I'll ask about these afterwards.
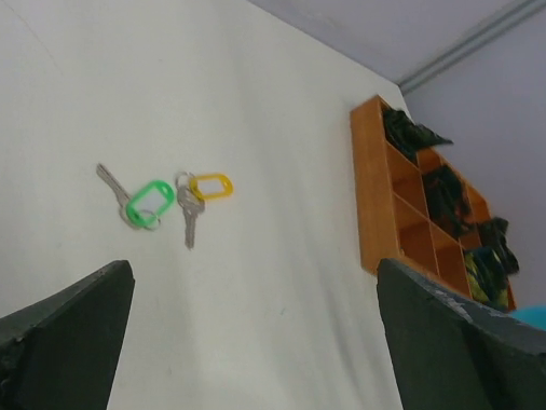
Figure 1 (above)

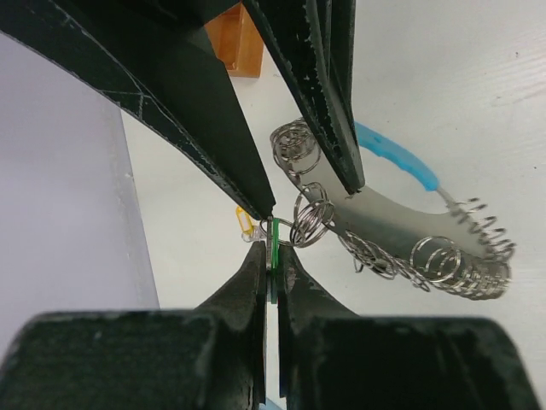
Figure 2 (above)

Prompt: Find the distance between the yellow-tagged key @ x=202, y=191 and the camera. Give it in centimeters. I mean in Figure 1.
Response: ~35.1 centimetres

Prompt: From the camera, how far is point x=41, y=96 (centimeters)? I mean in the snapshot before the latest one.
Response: ~28.2 centimetres

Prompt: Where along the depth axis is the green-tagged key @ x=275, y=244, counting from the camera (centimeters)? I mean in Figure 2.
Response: ~12.7 centimetres

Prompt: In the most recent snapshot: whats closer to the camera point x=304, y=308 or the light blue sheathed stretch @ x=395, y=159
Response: point x=304, y=308

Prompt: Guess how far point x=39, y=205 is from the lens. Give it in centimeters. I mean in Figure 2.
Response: ~56.9 centimetres

